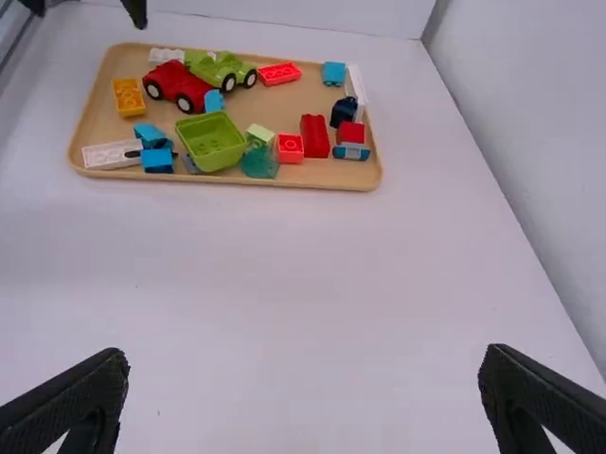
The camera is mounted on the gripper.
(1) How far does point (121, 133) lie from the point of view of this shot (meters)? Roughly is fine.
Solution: 0.46 m
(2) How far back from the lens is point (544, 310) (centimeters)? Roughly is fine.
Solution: 42 cm
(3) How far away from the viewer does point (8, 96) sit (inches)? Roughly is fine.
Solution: 18 in
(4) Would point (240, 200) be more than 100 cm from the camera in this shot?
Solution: No
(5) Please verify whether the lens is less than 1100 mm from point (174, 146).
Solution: Yes
